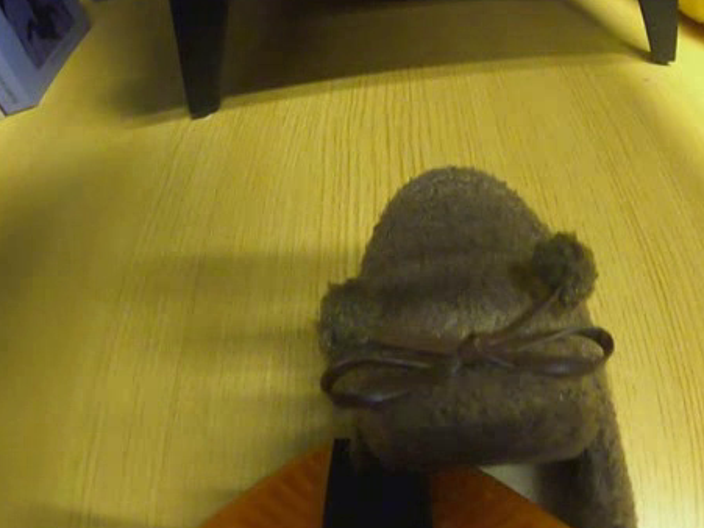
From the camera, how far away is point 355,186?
0.257 m

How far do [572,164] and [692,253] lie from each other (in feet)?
0.275

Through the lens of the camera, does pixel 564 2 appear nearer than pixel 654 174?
No

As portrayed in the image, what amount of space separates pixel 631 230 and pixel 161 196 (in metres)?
0.249

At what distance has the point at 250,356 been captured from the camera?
0.212 metres

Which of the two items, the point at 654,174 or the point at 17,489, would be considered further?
the point at 654,174

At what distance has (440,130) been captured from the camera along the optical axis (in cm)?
27.2

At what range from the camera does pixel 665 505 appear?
0.490ft

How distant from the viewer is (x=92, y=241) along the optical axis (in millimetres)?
258

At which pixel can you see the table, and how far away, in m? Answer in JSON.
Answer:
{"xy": [63, 306], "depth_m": 0.235}

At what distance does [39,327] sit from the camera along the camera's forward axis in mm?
229

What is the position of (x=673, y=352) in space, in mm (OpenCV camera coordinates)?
(136, 46, 185)

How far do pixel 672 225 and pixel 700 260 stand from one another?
0.084 ft

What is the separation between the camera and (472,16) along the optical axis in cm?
33.9

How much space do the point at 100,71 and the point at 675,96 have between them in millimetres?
441

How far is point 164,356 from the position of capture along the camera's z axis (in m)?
0.215

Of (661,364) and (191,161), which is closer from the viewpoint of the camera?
(661,364)

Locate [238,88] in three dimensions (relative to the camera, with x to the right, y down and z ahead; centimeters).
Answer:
(-7.7, -13.2, 31.5)

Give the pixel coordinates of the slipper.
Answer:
(467,324)
